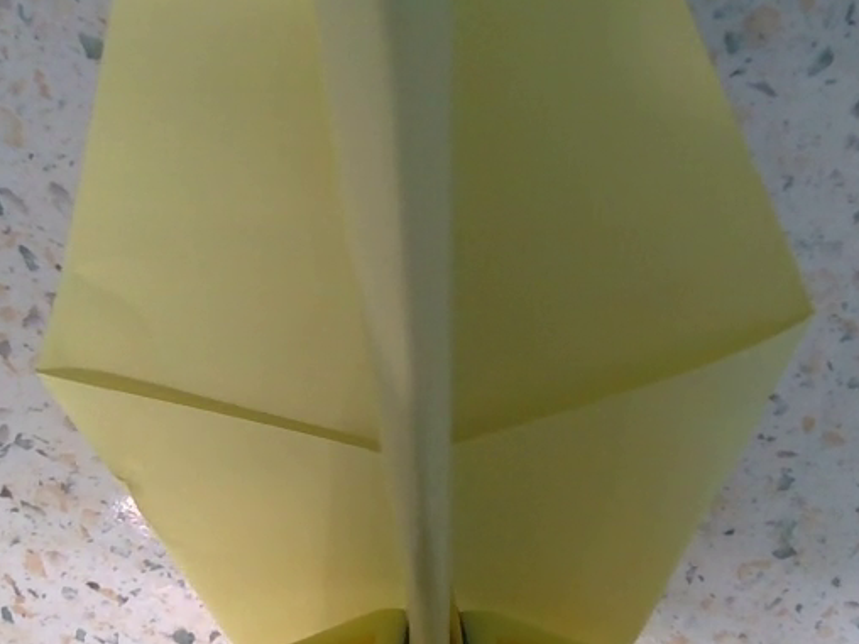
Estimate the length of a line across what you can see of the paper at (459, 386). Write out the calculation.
Real span ≈ 10.6 cm
Edge pixels: (49, 386), (771, 386)
Span in pixels = 771 - 49 = 722 px
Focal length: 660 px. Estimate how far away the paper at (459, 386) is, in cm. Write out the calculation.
Depth = focal length · real span / span in pixels = 660 · 10.6 / 722 = 9.7 cm
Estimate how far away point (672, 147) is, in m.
0.084
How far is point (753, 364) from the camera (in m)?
0.091
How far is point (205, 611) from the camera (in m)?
0.110
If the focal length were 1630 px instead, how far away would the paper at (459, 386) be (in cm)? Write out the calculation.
Depth = focal length · real span / span in pixels = 1630 · 10.6 / 722 = 23.9 cm
